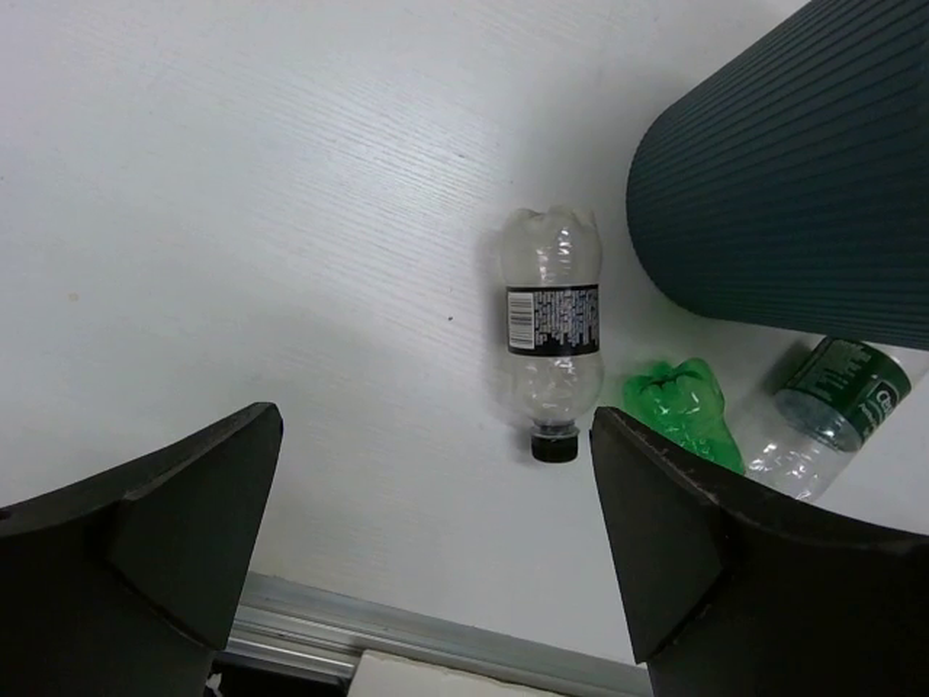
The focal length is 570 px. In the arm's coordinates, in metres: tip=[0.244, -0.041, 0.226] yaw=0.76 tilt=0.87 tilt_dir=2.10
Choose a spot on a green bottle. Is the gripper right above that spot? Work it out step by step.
Green bottle: pixel (678, 400)
Spot straight below the gripper: (357, 363)
Gap right in the image ≈ 0.192 m
Gap up in the image ≈ -0.022 m
Image right, in the arm's axes = (cos(yaw), sin(yaw)) = (cos(0.76), sin(0.76)) = (0.725, 0.689)
Image up, in the arm's axes = (-sin(yaw), cos(yaw)) = (-0.689, 0.725)
Move = gap right · image right + gap up · image up = 0.192 · (0.725, 0.689) + (-0.022) · (-0.689, 0.725) = (0.154, 0.116) m
Target = tip + move = (0.244, -0.041) + (0.154, 0.116) = (0.398, 0.075) m
Length of the move = √(0.154² + 0.116²) = 0.193 m
Lined up (within 0.02 m)? 0.193 ≥ 0.02, so no
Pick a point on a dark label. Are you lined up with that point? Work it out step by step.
Dark label: pixel (553, 323)
Spot straight below the gripper: (357, 363)
Gap right in the image ≈ 0.105 m
Gap up in the image ≈ 0.025 m
Image right, in the arm's axes = (cos(yaw), sin(yaw)) = (cos(0.76), sin(0.76)) = (0.725, 0.689)
Image up, in the arm's axes = (-sin(yaw), cos(yaw)) = (-0.689, 0.725)
Move = gap right · image right + gap up · image up = 0.105 · (0.725, 0.689) + 0.025 · (-0.689, 0.725) = (0.059, 0.090) m
Target = tip + move = (0.244, -0.041) + (0.059, 0.090) = (0.303, 0.049) m
Length of the move = √(0.059² + 0.090²) = 0.108 m
Lined up (within 0.02 m)? 0.108 ≥ 0.02, so no
